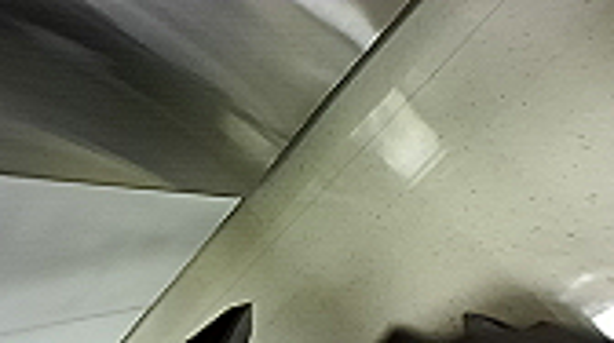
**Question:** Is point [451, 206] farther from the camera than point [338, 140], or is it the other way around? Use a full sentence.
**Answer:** Between point [451, 206] and point [338, 140], the object deeper in the scene is point [338, 140].

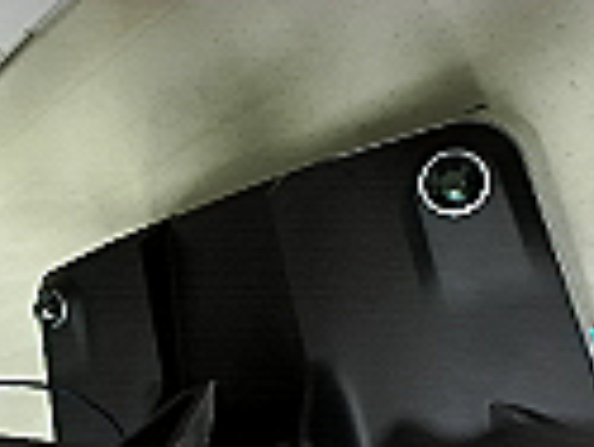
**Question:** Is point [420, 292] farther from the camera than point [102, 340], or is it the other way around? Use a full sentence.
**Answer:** Between point [420, 292] and point [102, 340], the object deeper in the scene is point [102, 340].

